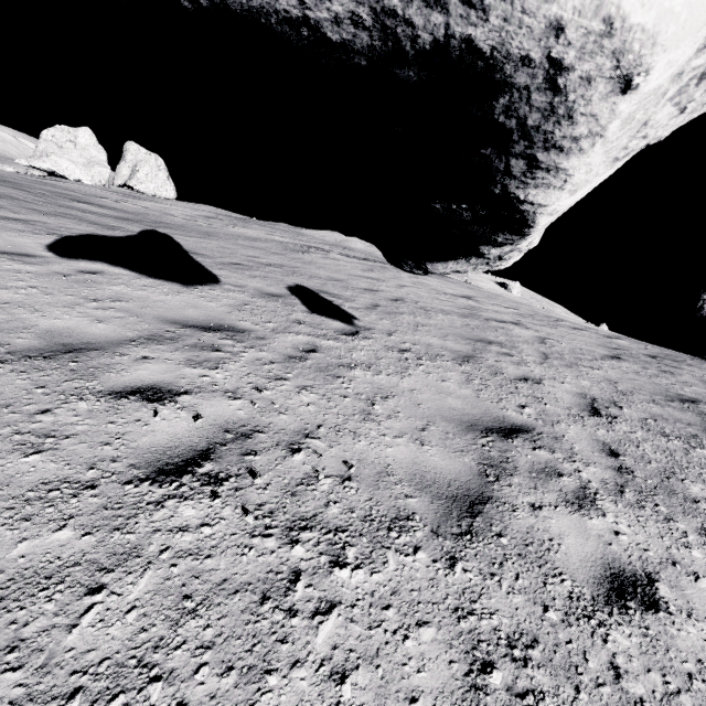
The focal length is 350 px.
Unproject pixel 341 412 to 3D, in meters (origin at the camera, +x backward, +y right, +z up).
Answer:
(-3.78, -0.12, -0.63)

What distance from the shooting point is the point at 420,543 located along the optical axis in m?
2.42

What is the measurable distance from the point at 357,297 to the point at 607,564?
765 cm

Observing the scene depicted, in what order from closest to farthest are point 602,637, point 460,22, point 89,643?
point 460,22, point 89,643, point 602,637

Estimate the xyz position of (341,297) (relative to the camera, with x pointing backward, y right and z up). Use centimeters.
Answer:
(-893, -29, 141)

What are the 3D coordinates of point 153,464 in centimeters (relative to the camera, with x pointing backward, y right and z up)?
(-251, -142, -80)

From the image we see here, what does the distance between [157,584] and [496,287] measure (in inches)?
3297

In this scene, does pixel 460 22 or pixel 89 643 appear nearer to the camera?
pixel 460 22

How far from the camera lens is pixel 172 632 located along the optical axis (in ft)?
5.34

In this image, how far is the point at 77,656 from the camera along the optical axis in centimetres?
147

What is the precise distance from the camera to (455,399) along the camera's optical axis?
475cm

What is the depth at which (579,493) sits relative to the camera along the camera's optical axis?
134 inches

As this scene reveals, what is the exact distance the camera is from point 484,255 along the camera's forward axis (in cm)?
137

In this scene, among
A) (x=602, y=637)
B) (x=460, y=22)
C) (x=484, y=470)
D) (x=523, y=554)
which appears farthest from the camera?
(x=484, y=470)

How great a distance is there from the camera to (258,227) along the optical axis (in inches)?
816

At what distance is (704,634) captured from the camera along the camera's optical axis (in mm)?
2283

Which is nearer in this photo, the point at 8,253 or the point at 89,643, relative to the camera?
the point at 89,643

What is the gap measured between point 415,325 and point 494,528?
5.62 m

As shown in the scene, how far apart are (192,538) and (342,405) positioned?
209cm

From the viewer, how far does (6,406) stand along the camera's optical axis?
2.69 meters

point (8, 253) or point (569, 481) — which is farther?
point (8, 253)

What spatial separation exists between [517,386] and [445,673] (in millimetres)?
4787

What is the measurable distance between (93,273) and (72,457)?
485 cm
